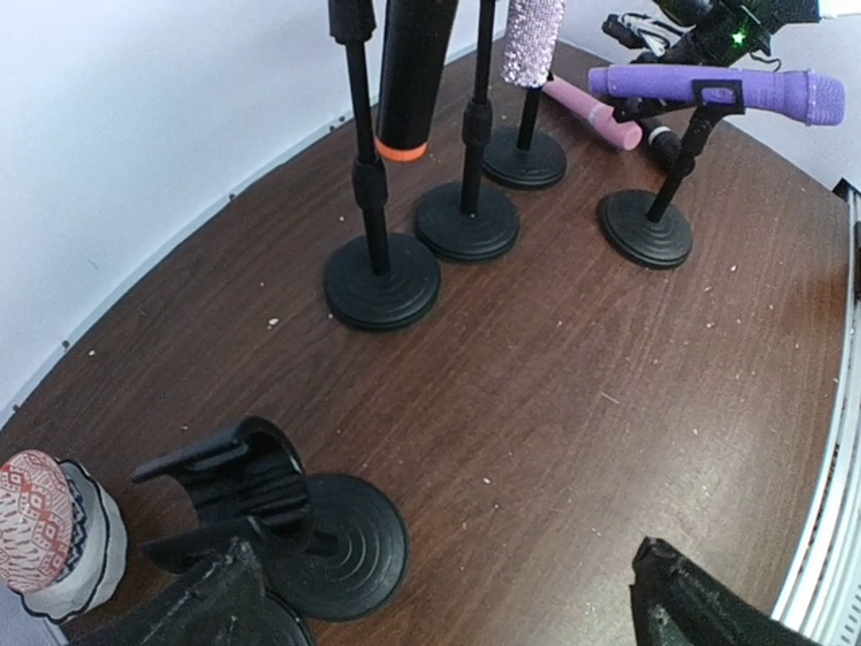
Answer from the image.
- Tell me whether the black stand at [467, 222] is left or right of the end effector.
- Should be right.
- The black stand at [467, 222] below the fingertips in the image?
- No.
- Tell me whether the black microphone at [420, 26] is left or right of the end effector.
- Should be left.
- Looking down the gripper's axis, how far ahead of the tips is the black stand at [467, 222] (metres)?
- I'd say 0.389 m.
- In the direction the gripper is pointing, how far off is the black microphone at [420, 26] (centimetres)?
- Approximately 16.6 cm.
